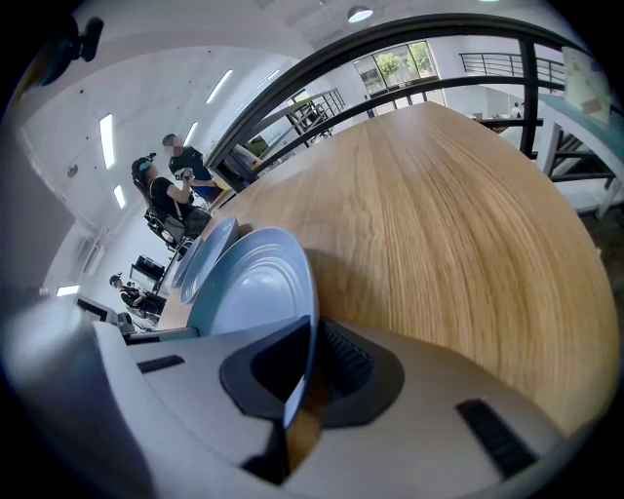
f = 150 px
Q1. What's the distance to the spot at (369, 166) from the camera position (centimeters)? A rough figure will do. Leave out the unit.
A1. 20

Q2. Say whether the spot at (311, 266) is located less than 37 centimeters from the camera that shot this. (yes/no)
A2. Yes

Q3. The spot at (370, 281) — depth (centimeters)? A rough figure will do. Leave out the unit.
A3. 11

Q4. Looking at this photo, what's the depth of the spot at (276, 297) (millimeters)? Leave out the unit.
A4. 149

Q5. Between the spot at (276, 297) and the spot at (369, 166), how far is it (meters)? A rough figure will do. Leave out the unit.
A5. 0.22

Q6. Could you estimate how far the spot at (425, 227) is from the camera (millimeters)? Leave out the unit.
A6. 104

